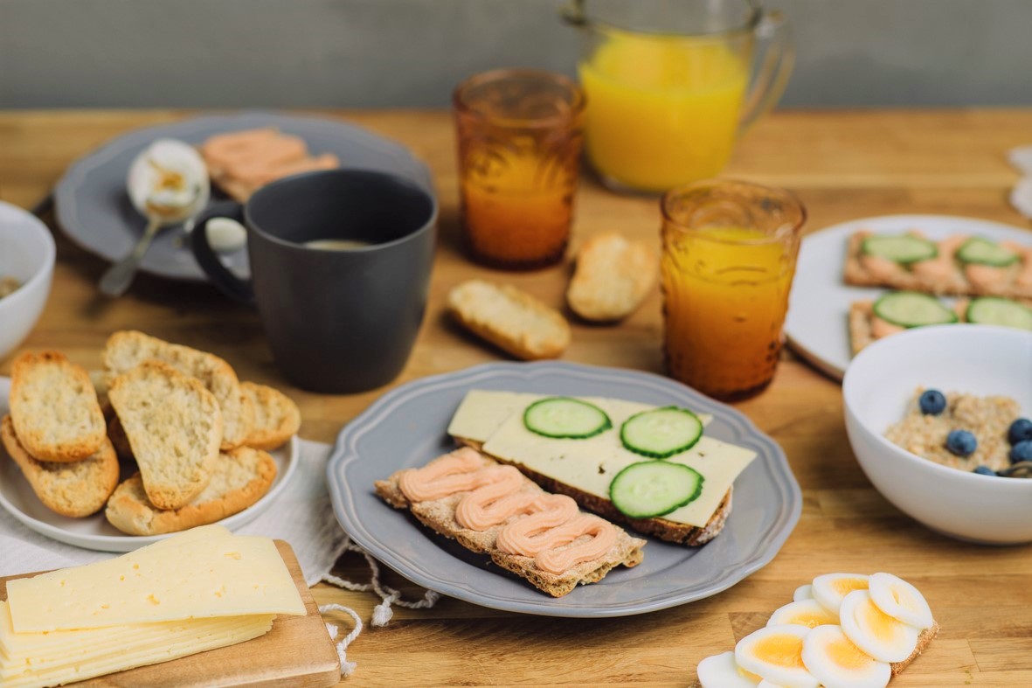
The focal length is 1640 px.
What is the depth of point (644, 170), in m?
1.063
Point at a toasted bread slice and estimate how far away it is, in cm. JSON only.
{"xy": [616, 516], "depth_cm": 75.3}
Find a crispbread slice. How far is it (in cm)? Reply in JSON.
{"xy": [505, 560], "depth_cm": 71.2}
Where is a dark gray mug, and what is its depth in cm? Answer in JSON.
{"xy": [332, 285], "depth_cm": 80.8}
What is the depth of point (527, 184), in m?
0.967
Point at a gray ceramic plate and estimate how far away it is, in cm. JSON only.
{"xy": [501, 590], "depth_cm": 70.4}
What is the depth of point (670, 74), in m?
1.027
